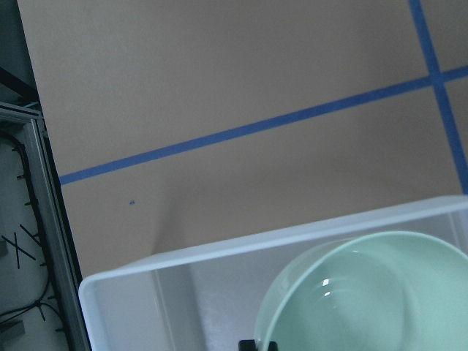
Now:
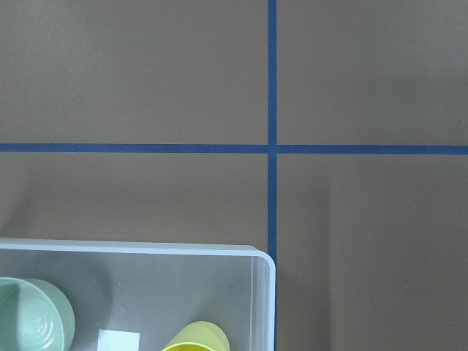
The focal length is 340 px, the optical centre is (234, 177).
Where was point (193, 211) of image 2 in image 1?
[360, 175]
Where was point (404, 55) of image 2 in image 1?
out of view
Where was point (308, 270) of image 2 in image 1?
out of view
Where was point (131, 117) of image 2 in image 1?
[260, 90]
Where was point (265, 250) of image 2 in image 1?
[461, 198]
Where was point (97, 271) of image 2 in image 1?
[270, 267]
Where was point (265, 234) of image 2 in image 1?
[455, 179]
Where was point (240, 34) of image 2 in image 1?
out of view
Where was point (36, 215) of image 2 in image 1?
[187, 223]
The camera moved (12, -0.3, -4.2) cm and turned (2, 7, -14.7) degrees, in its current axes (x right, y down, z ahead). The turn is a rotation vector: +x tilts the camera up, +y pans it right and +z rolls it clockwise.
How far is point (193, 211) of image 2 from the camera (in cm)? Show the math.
Same point in image 1: (360, 175)
Lens distortion: small
Corrected for the turn = (360, 175) rotated by (-2, -7, 14.7) degrees = (310, 212)
Shift in x = 310 − 193 = 117 px
Pixels from centre = 310 − 234 = 76 px
Depth = (focal length × move right − pixels from centre × move ahead) / shift = (340 × 12 − 76 × (-4.2)) / 117 = (4080 − (-319.2)) / 117 = 4399.2 / 117 = 37.6 cm
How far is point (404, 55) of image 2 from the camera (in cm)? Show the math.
Same point in image 1: out of view, so can't triangulate
Estimated depth ≈ 37.7 cm
